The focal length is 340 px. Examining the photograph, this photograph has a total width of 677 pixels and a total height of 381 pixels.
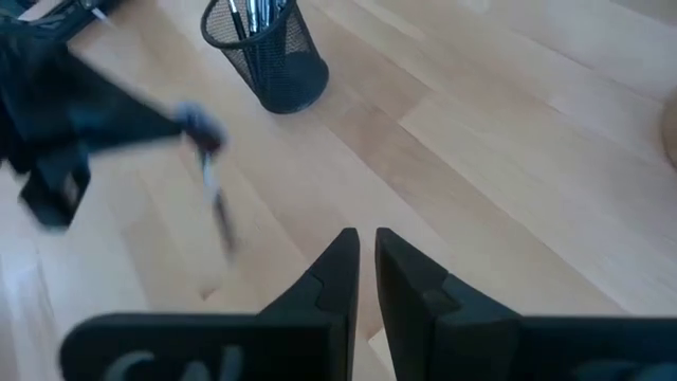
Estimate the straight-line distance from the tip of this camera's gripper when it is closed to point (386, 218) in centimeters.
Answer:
18.5

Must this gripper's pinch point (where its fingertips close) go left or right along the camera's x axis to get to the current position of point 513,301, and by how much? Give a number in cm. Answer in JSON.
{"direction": "right", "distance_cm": 11.5}

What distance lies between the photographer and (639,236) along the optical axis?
235 millimetres

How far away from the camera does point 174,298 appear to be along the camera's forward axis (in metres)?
0.321

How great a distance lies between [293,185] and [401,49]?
0.600 ft

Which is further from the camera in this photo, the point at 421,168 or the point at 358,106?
the point at 358,106

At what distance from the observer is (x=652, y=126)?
0.851 feet

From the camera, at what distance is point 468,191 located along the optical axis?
0.921ft

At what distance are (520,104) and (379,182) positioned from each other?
0.462 feet

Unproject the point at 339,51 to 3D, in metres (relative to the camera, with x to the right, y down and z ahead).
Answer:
(0.002, -0.155, 0.384)

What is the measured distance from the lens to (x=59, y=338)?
0.341m

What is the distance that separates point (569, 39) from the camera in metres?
0.307

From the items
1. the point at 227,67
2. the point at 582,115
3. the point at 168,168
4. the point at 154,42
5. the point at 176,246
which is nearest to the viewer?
the point at 582,115

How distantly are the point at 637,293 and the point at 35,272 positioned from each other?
0.567 m

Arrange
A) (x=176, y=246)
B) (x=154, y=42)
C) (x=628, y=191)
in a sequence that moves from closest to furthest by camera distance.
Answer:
(x=628, y=191), (x=176, y=246), (x=154, y=42)

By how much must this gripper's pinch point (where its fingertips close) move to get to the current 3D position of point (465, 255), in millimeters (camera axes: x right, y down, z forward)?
(89, 33, 153)

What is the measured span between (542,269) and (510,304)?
0.034 meters

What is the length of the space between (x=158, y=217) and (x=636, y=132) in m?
0.441

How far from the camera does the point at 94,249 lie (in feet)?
1.225

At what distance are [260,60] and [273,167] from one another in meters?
0.102

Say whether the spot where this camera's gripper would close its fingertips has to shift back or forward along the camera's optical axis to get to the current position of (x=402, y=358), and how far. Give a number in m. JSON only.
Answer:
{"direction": "back", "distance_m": 0.031}

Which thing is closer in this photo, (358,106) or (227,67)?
(358,106)

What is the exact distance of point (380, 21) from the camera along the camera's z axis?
1.256 feet

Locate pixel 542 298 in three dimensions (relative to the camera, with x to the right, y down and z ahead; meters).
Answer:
(0.143, 0.077, 0.237)

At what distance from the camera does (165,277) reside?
332 mm

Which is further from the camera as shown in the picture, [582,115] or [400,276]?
[582,115]

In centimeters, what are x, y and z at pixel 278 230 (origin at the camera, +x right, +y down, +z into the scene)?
(-5.4, 3.8, 31.7)
